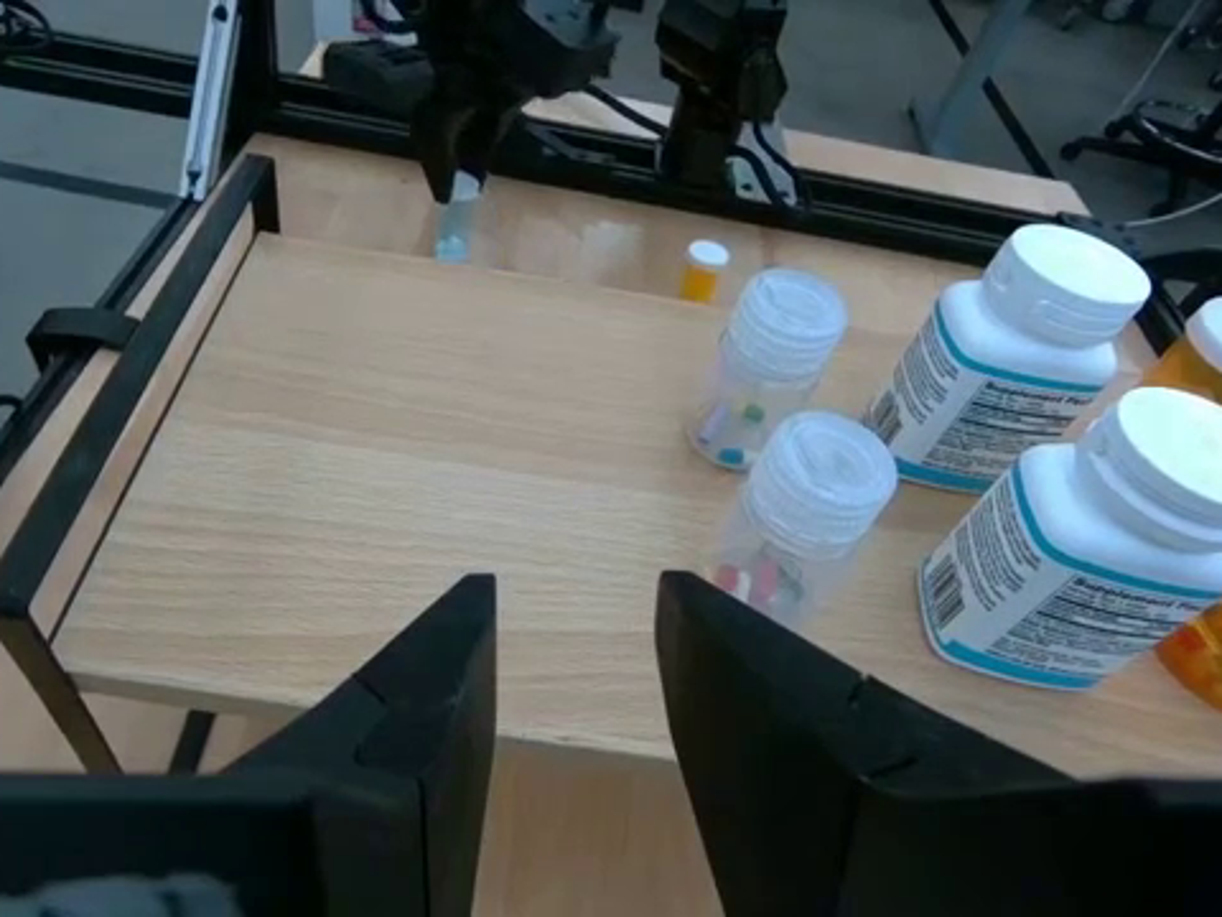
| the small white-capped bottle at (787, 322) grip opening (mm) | 31 |
